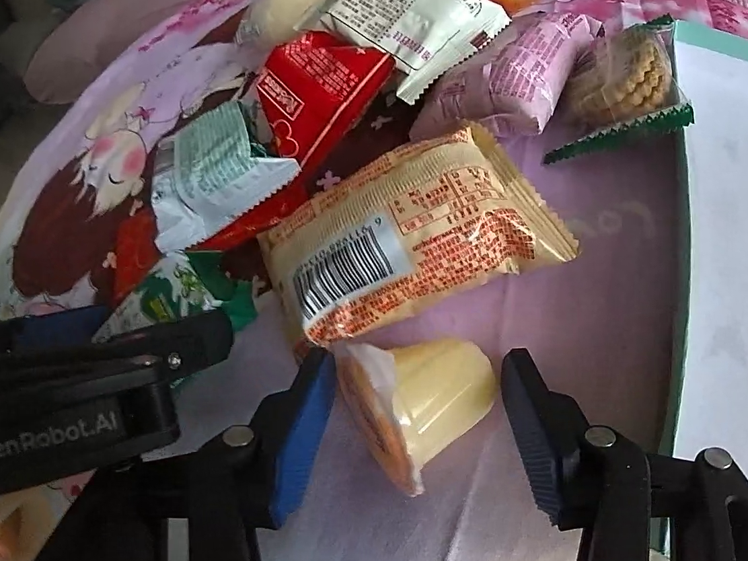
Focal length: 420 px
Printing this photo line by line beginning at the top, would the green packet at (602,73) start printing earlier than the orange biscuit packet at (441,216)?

yes

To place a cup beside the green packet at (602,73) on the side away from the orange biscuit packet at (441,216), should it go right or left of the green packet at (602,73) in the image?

right

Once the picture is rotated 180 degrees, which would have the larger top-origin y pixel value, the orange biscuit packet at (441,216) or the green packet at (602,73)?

the green packet

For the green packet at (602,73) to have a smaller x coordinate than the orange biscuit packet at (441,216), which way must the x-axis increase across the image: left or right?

left

